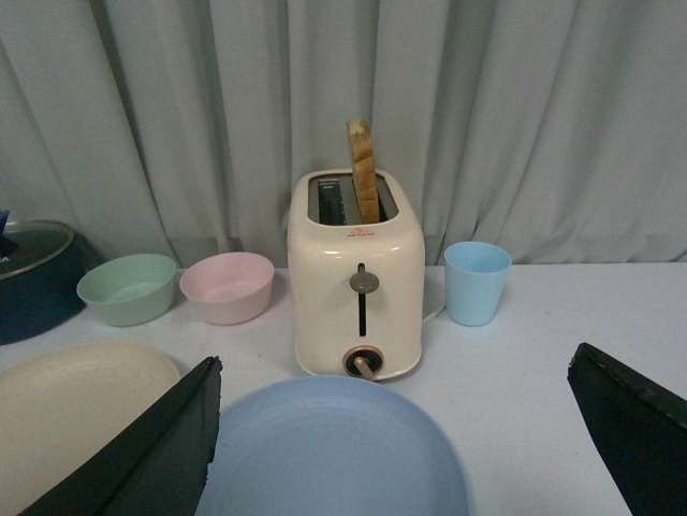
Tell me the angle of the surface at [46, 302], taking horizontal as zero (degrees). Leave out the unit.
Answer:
86
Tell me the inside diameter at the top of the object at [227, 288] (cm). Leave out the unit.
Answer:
10.6
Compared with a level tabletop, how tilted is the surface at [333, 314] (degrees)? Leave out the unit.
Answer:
86
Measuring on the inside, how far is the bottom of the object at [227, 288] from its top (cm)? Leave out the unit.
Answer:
4.2
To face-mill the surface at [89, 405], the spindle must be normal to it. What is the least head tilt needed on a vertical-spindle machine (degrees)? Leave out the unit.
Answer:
2
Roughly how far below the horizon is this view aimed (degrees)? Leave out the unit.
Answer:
30
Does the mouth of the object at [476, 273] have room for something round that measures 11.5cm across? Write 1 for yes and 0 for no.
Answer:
0
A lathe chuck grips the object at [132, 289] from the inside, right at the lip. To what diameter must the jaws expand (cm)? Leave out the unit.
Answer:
10.3
